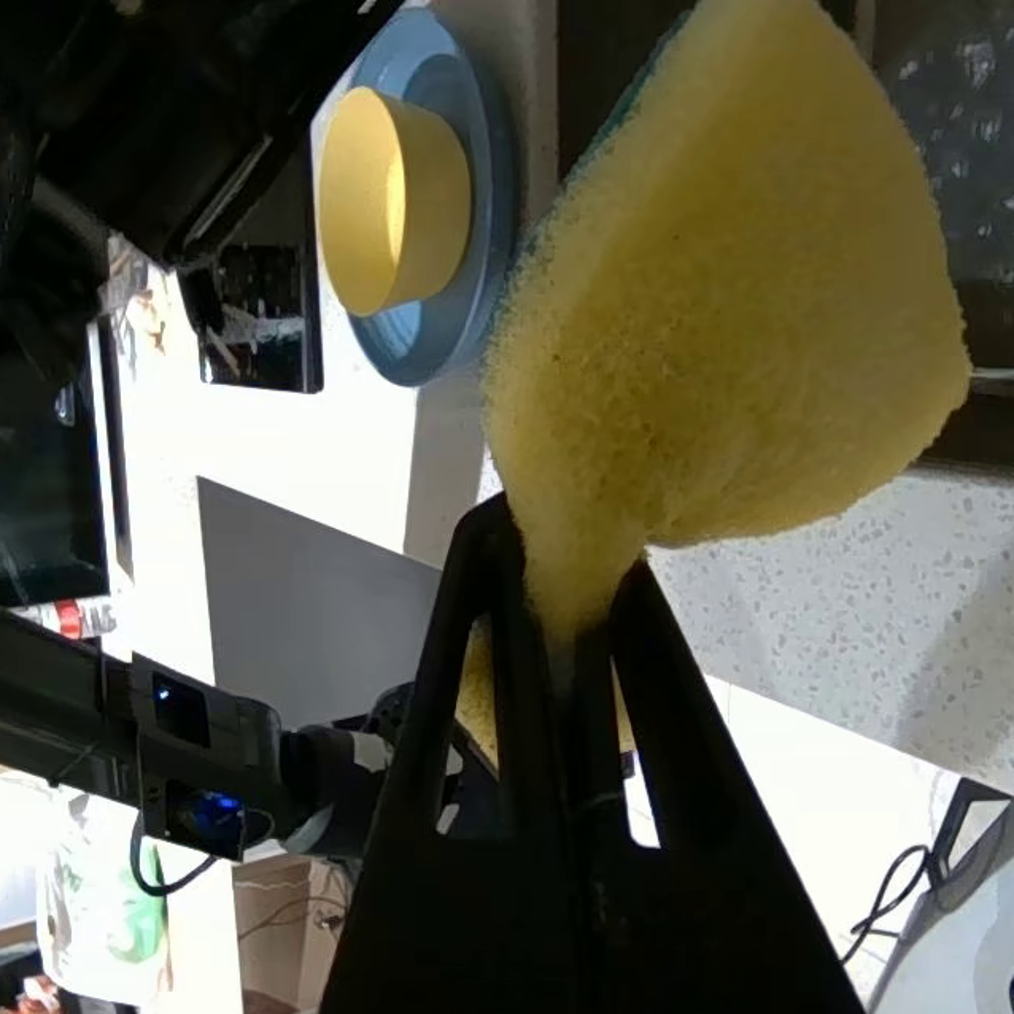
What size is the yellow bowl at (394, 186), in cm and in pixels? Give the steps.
Actual size ≈ 10.5 cm
Endpoints: (394, 99), (394, 305)
Size in the image = 305 − 99 = 206 px
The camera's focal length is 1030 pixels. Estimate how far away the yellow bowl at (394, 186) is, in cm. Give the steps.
Depth = focal length × actual size ÷ size in the image = 1030 × 10.5 ÷ 206 = 52.5 cm
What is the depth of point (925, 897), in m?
1.104
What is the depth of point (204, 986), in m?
1.523
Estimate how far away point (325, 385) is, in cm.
76.7
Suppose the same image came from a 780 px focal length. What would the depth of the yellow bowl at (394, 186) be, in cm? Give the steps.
Depth = focal length × actual size ÷ size in the image = 780 × 10.5 ÷ 206 = 39.8 cm
